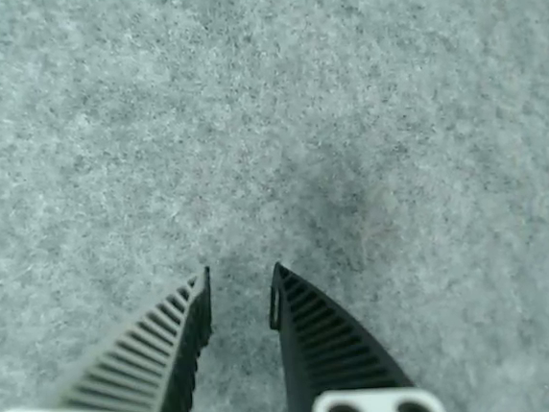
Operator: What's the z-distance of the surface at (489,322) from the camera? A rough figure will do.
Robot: It's roughly 167 mm from the lens.
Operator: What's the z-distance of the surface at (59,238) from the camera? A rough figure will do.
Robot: Approximately 130 mm.
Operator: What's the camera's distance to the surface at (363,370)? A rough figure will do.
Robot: 90 mm, roughly.
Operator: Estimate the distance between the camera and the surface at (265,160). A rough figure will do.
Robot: Maybe 150 mm.
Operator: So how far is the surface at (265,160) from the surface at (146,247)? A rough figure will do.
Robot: It comes to 49 mm.
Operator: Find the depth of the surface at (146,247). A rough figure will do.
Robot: Maybe 137 mm.
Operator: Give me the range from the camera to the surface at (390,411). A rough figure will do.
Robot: About 75 mm from the camera.
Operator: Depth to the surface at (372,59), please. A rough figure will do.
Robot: About 162 mm.
